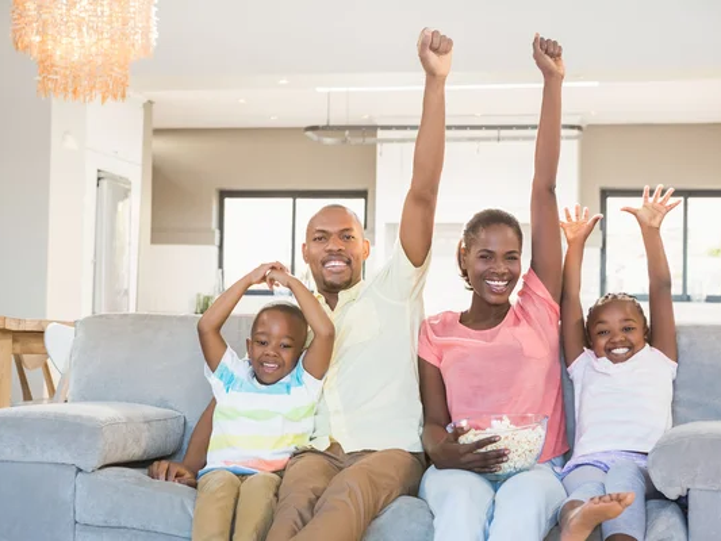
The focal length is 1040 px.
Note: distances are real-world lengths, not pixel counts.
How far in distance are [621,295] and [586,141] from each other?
6.81 metres

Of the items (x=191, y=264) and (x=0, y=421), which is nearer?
(x=0, y=421)

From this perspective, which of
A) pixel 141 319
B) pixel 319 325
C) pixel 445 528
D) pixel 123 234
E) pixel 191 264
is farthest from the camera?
pixel 191 264

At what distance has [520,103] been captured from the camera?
26.9ft

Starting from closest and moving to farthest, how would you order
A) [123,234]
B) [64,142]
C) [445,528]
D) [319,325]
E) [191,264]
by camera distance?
[445,528] → [319,325] → [64,142] → [123,234] → [191,264]

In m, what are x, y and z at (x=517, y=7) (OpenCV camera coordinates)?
(0.86, -1.45, 5.75)

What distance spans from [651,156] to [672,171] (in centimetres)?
22

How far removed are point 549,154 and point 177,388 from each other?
1087 mm

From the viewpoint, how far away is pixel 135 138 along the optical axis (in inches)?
314

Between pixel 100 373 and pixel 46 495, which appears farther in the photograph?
pixel 100 373

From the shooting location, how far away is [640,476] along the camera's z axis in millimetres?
2080

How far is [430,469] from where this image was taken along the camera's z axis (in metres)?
2.14

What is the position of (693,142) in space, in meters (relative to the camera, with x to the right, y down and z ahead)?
(2.82, -1.09, 8.87)

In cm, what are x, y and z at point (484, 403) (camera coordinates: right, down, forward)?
(27, 29, 225)

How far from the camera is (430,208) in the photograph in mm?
2314

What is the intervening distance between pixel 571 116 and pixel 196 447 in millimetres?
6683

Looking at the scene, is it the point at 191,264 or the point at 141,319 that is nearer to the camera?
the point at 141,319

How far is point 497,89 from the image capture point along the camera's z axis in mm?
7709

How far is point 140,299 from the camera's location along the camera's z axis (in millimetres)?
8428

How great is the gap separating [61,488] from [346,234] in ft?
2.77

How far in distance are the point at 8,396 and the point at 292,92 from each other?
4378mm

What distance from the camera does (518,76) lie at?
5841 mm

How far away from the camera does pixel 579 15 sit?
5696mm
